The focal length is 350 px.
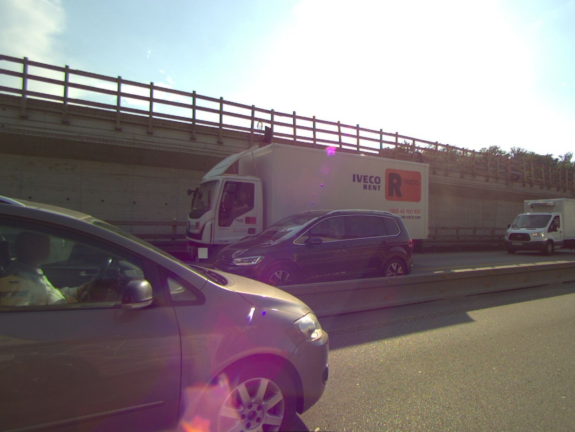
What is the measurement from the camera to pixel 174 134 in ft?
46.6

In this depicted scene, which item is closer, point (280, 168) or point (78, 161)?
point (280, 168)

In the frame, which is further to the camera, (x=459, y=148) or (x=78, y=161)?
(x=459, y=148)

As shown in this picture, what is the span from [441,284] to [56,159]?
13458 millimetres

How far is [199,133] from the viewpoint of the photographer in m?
14.6

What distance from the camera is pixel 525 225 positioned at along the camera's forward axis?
1751 cm

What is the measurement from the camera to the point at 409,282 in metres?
6.40

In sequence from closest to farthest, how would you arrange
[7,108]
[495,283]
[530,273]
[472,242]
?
[495,283], [530,273], [7,108], [472,242]

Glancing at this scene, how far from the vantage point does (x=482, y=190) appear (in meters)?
24.9

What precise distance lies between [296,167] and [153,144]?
6.91 metres

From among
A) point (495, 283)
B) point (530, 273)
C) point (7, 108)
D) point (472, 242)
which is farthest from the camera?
point (472, 242)

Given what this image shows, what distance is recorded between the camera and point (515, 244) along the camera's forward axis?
17.7 metres

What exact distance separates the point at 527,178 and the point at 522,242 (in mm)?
12456

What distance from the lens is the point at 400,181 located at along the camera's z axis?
11552mm

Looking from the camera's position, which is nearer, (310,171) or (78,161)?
(310,171)

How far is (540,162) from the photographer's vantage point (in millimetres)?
27546

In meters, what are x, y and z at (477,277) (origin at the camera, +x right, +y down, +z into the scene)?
(4.10, 1.28, 7.43)

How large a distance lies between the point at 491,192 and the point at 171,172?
2242 centimetres

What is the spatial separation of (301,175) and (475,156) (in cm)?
1875

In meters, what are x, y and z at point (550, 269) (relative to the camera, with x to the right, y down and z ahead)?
(6.82, 1.32, 8.88)

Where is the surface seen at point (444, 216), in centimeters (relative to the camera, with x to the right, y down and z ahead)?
(1071, 3, 2364)

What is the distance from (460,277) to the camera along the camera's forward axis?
7098 mm

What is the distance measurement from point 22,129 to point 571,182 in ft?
127
